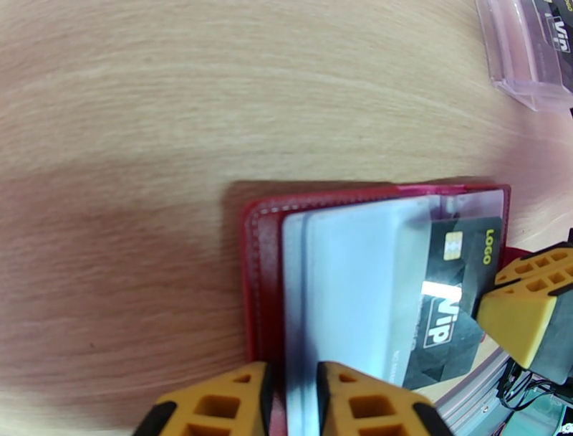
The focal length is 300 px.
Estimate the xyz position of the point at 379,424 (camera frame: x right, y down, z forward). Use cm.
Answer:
(2.1, 4.7, 5.6)

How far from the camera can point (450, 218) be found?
11.4 centimetres

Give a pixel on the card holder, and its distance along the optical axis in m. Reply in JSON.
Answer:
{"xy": [262, 272], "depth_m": 0.085}

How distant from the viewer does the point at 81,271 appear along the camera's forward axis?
0.064 metres

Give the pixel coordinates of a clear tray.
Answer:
(516,75)

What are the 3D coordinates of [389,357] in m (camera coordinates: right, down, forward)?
(0.042, 0.055, 0.112)

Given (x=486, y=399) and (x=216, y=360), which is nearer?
(x=216, y=360)

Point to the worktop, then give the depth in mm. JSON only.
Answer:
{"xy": [215, 92], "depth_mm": 71}

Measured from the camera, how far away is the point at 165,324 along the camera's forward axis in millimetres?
77

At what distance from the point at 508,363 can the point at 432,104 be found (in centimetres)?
33.4

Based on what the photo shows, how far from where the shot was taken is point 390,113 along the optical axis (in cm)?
9.7

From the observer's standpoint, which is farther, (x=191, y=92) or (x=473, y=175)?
(x=473, y=175)

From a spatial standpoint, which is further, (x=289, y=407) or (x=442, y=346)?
(x=442, y=346)

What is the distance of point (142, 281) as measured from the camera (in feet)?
0.238

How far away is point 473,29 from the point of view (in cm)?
11.5

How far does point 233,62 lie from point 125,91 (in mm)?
29

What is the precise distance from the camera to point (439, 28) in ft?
0.335

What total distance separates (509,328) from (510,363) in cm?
26.4

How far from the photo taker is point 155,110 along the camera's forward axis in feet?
0.215

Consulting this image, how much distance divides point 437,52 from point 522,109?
4.60 inches
